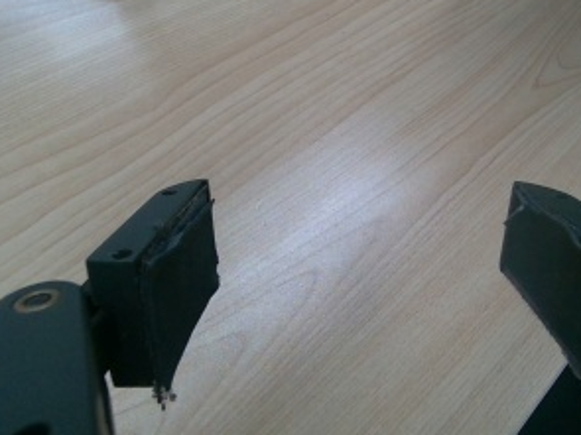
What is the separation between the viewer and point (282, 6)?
269mm

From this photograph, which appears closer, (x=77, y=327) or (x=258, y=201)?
(x=77, y=327)

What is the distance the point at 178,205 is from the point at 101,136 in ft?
0.487

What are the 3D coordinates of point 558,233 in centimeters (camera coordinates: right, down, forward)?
(5.4, 0.3, 8.1)

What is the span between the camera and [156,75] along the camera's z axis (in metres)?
0.239

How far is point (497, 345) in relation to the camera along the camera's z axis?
0.568 ft

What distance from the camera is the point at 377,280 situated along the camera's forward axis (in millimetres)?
186

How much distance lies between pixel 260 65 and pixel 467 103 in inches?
4.72

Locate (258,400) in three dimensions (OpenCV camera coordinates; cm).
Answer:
(-1.1, 6.9, 16.4)

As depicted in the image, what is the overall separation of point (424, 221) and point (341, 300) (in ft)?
0.186

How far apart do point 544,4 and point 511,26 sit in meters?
0.041

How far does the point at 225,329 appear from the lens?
0.176 meters

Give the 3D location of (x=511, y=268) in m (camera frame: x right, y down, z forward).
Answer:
(0.055, 0.013, 0.101)

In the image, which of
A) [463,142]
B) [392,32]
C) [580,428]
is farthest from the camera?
[392,32]

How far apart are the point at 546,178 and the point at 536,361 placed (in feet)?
0.318

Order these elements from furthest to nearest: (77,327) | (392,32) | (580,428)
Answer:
(392,32) > (580,428) > (77,327)

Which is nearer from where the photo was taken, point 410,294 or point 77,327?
point 77,327

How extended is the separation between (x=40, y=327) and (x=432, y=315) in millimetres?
150

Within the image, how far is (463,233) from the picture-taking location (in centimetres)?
19.7

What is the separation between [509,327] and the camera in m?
0.177

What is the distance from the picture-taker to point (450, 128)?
0.226 meters

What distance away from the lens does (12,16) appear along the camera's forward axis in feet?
0.845

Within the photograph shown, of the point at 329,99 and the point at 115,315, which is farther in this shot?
the point at 329,99
